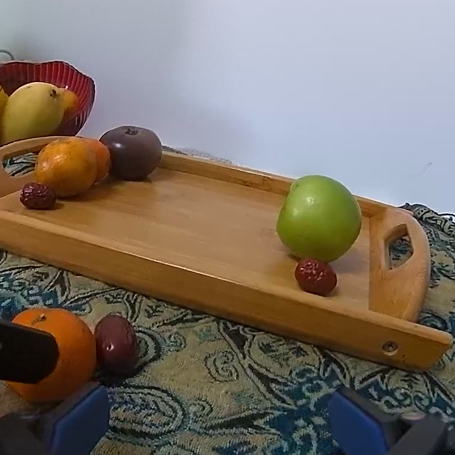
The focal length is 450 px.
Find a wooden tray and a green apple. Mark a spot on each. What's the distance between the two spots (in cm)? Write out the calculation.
Wooden tray: at (190, 236), depth ≈ 32.0 cm
Green apple: at (321, 218), depth ≈ 28.0 cm
Gap in the image plane ≈ 8.6 cm
Depth gap = 32.0 − 28.0 = 4.0 cm
Straight-line distance = √(gap in the image plane² + depth gap²) = √(8.6² + 4.0²) = 9.5 cm
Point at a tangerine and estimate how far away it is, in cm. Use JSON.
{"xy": [73, 370], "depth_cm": 17.0}
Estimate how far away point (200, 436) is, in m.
0.17
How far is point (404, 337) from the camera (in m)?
0.21
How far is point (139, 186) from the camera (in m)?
0.41
